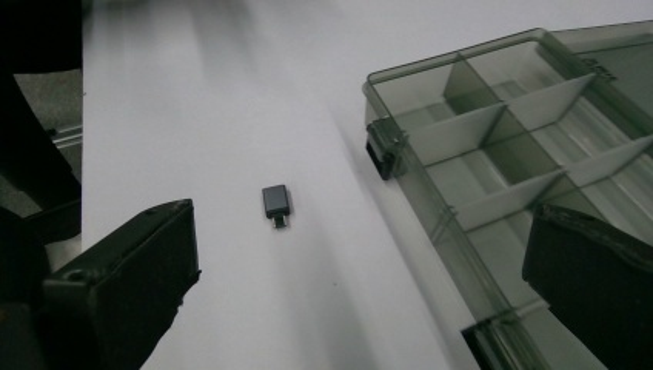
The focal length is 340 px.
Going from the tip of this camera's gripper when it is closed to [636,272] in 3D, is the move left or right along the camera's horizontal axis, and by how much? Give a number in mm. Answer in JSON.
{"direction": "right", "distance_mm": 47}

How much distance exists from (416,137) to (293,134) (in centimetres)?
9.0

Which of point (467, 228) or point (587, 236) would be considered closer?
point (587, 236)

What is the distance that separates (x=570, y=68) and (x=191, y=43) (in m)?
0.291

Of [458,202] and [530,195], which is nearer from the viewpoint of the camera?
[530,195]

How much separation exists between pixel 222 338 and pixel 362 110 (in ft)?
0.564

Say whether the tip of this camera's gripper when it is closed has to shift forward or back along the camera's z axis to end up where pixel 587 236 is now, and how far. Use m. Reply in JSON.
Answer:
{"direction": "back", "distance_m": 0.044}

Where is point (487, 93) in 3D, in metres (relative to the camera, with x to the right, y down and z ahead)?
(0.096, -0.054, 0.198)

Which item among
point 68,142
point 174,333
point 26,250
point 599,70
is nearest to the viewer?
point 174,333

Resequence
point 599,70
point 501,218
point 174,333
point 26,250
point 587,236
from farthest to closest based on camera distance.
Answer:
point 26,250
point 599,70
point 501,218
point 174,333
point 587,236

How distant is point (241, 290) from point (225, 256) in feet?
0.073

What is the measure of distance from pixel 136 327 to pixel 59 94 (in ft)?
5.124

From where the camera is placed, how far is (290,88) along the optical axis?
10.22 inches

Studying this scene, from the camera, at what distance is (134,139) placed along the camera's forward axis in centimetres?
24.0

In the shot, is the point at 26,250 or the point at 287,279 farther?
the point at 26,250

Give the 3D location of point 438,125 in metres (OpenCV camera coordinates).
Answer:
(0.060, -0.032, 0.180)

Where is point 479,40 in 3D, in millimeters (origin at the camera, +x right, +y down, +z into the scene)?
(130, -121, 281)

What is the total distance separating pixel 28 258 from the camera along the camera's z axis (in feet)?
0.862

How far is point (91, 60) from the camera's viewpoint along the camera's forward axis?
28.7cm

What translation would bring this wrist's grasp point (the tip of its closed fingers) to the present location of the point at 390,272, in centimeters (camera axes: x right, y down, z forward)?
(2.6, 4.1, 7.0)

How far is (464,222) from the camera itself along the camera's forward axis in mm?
174

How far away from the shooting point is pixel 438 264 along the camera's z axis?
183 millimetres

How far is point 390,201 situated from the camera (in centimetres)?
20.5

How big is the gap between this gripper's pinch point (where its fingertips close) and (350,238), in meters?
0.085

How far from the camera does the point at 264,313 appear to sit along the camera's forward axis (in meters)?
0.174

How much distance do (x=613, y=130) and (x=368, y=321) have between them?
186 millimetres

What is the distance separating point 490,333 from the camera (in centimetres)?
13.9
